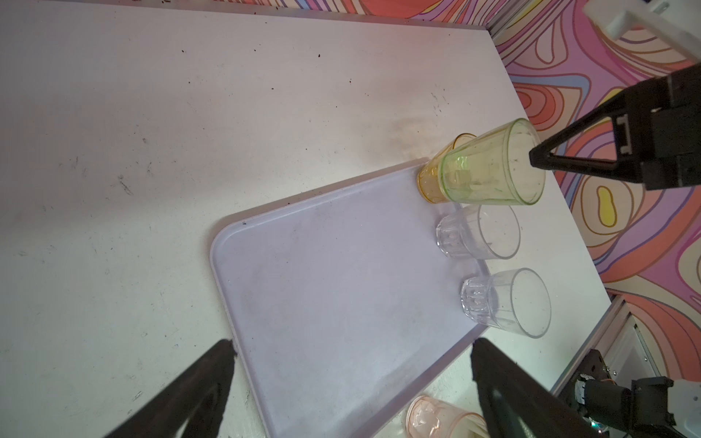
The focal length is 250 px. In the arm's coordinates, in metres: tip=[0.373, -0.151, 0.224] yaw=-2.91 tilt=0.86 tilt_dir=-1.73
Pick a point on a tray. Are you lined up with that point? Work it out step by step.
Tray: at (339, 281)
Going straight down, the gripper lands at: (274, 319)
Offset right in the picture: about 0.077 m
Offset up in the picture: about 0.040 m
Picture right, in the arm's axes = (cos(yaw), sin(yaw)) = (cos(-2.91), sin(-2.91)) = (-0.973, -0.230)
Picture up, in the arm's axes = (-sin(yaw), cos(yaw)) = (0.230, -0.973)
Move = offset right * picture right + offset up * picture up = 0.077 * (-0.973, -0.230) + 0.040 * (0.230, -0.973) = (-0.066, -0.057) m
New position = tip + move = (0.373, -0.151) + (-0.066, -0.057) = (0.307, -0.208) m
Distance to move = sqrt((-0.066)^2 + (-0.057)^2) = 0.087 m
Lined up (within 0.02 m)? 0.087 >= 0.02, so no
